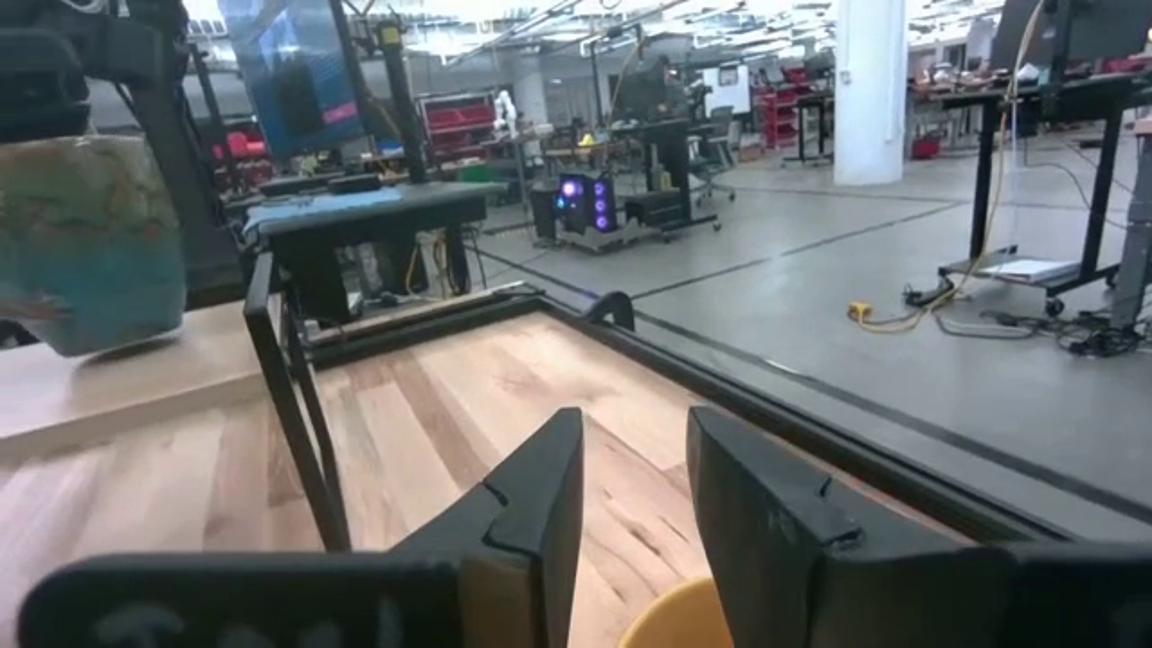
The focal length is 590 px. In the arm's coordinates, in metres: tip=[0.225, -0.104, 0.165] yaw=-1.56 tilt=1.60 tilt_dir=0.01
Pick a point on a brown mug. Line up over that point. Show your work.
Brown mug: pixel (89, 234)
Going straight down, the gripper lands: below the image
Gap right in the image ≈ -0.265 m
Gap up in the image ≈ 0.201 m
Image right, in the arm's axes = (cos(yaw), sin(yaw)) = (cos(-1.56), sin(-1.56)) = (0.011, -1.000)
Image up, in the arm's axes = (-sin(yaw), cos(yaw)) = (1.000, 0.011)
Move = gap right * image right + gap up * image up = -0.265 * (0.011, -1.000) + 0.201 * (1.000, 0.011) = (0.198, 0.267) m
Target = tip + move = (0.225, -0.104) + (0.198, 0.267) = (0.423, 0.163) m
Length of the move = sqrt(0.198^2 + 0.267^2) = 0.332 m
Lined up before the move (within 0.02 m)? 0.332 >= 0.02, so no
